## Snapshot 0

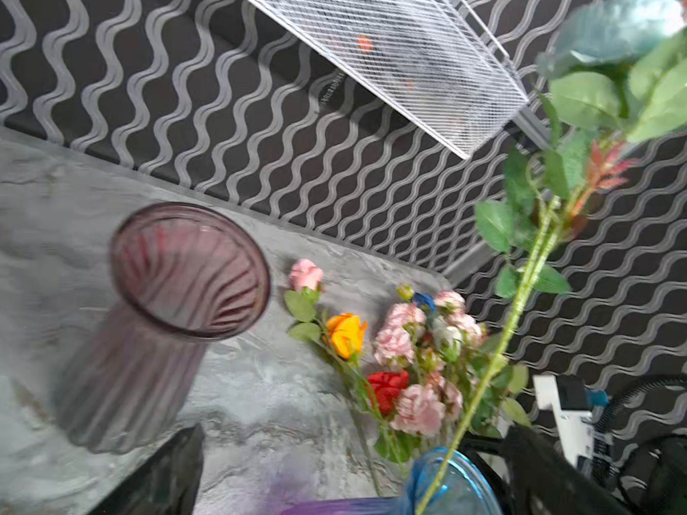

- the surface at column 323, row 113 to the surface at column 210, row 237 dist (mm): 368
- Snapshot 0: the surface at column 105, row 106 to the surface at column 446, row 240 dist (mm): 722
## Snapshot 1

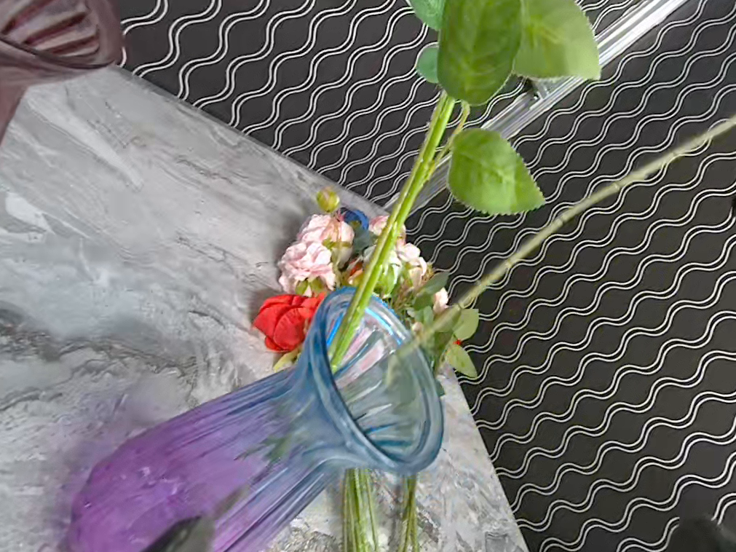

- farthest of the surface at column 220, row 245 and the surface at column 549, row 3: surface at column 220, row 245
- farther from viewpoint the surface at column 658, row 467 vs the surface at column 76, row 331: surface at column 658, row 467
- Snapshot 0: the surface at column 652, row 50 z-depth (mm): 166
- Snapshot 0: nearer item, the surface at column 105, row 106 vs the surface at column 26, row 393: surface at column 26, row 393
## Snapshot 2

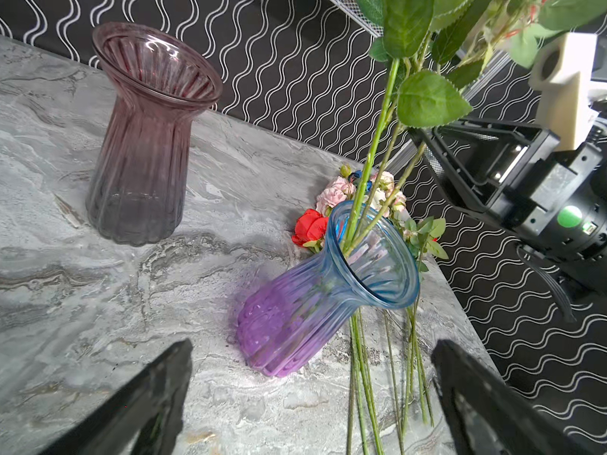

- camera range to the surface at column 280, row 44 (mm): 538
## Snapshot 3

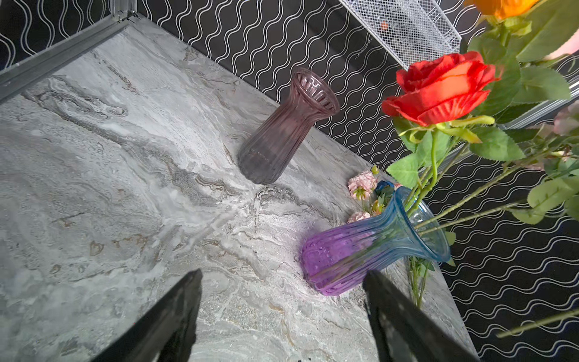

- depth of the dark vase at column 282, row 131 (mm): 354
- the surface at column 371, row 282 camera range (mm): 91
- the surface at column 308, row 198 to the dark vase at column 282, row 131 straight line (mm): 211
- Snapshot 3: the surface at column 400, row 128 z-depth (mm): 213
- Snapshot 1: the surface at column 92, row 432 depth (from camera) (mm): 369
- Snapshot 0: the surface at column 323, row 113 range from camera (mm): 546
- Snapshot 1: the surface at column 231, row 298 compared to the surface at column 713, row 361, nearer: surface at column 231, row 298
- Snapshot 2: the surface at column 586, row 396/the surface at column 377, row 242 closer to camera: surface at column 377, row 242
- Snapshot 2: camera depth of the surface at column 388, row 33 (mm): 162
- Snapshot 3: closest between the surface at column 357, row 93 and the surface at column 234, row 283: surface at column 234, row 283
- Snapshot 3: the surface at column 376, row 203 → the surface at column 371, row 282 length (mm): 562
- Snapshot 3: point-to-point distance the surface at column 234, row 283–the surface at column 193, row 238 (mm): 89
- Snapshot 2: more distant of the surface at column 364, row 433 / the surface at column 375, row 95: surface at column 375, row 95
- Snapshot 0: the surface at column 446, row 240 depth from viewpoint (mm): 866
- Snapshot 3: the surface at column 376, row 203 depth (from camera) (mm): 601
